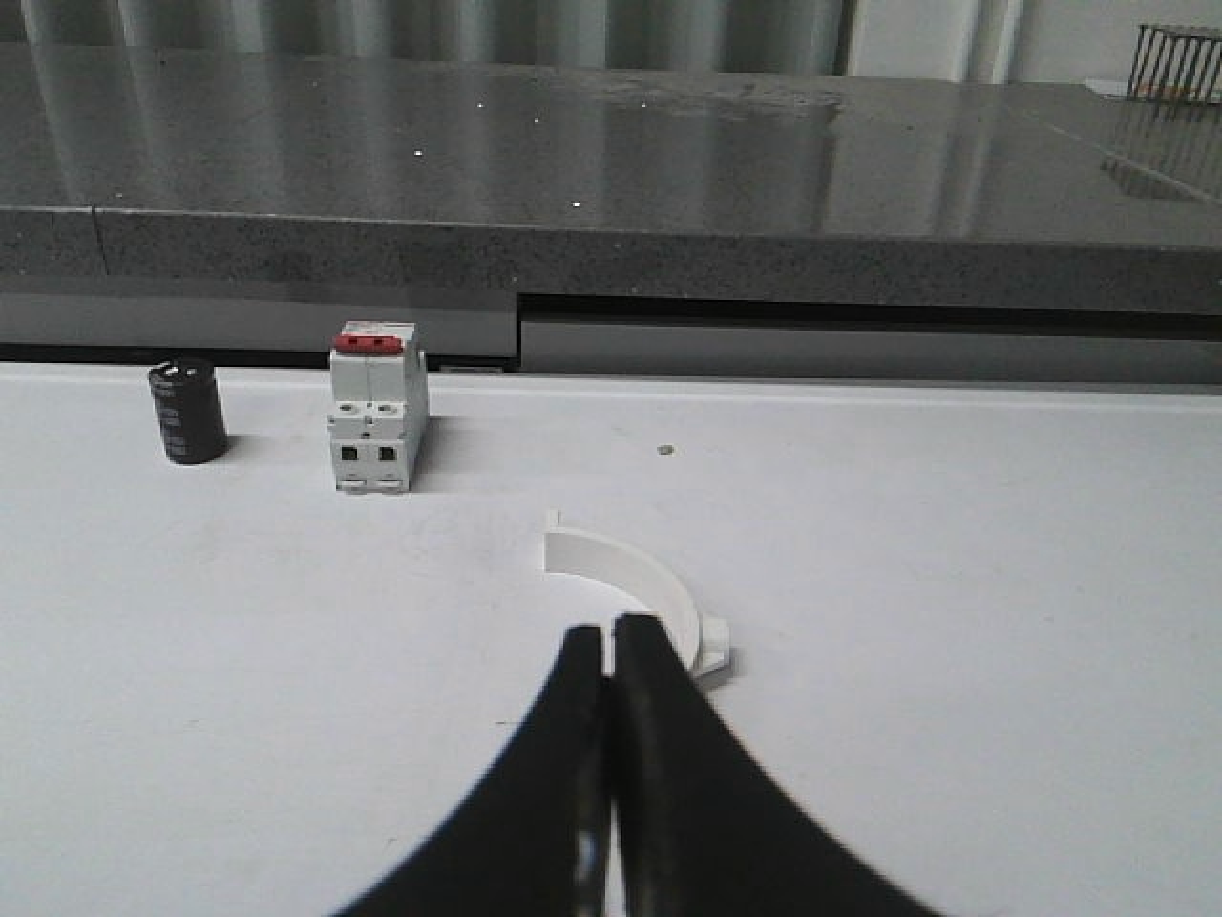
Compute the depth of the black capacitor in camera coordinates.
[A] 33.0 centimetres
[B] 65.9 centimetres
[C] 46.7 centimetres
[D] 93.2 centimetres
C
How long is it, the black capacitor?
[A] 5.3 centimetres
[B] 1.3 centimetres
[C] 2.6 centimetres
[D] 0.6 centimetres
A
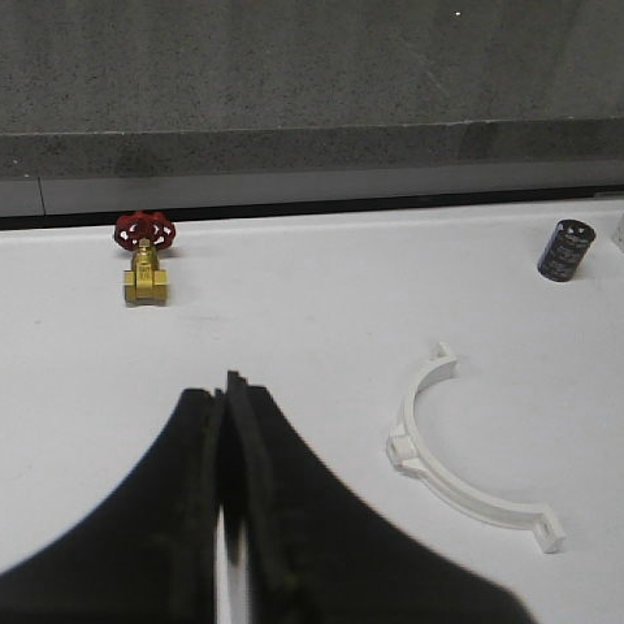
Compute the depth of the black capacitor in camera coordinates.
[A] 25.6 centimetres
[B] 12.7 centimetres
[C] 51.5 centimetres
C
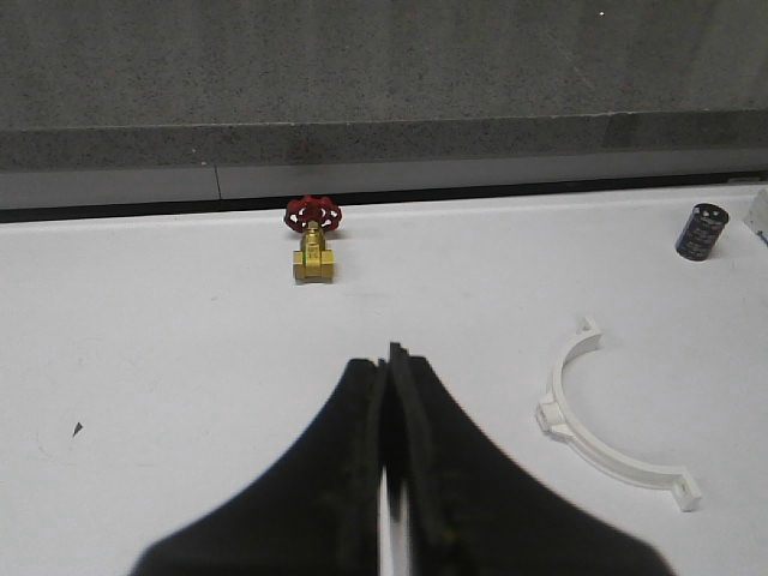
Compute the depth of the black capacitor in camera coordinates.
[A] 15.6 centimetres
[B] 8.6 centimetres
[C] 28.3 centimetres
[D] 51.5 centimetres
D
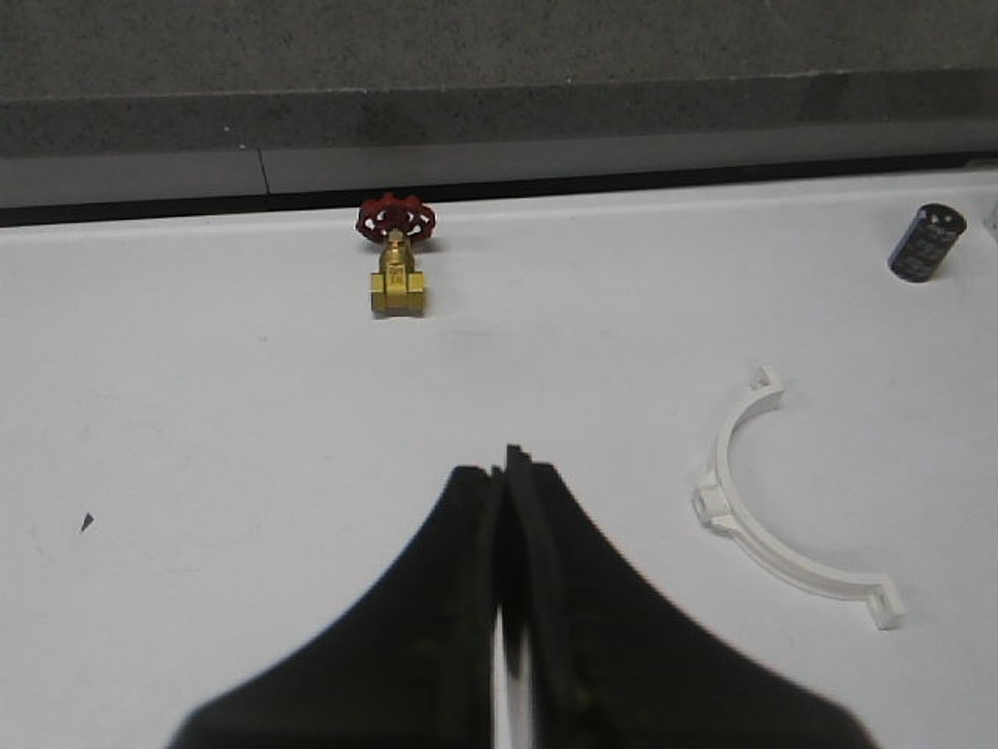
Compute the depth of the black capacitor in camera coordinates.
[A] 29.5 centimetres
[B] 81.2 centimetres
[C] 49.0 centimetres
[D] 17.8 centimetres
C
